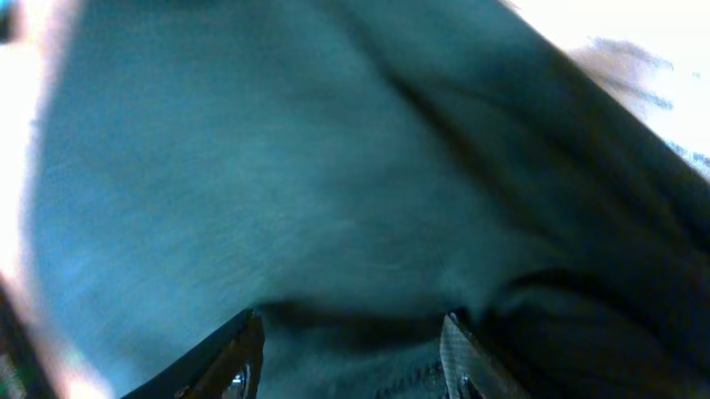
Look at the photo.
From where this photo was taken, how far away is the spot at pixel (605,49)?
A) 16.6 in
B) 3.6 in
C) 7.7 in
B
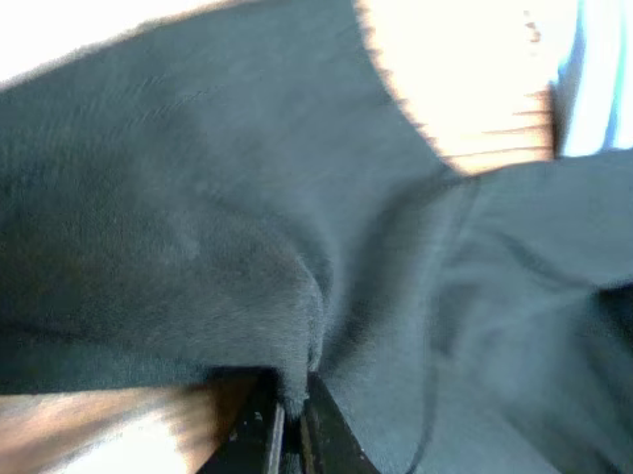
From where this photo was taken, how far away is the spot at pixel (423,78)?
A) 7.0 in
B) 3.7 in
A
